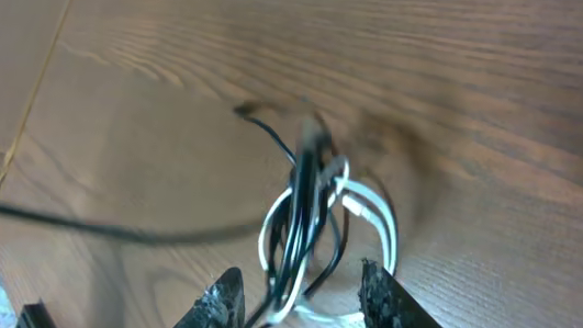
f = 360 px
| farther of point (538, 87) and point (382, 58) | Point (382, 58). |
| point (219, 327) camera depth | 7 centimeters. |
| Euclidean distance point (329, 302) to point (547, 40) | 23 centimeters. |
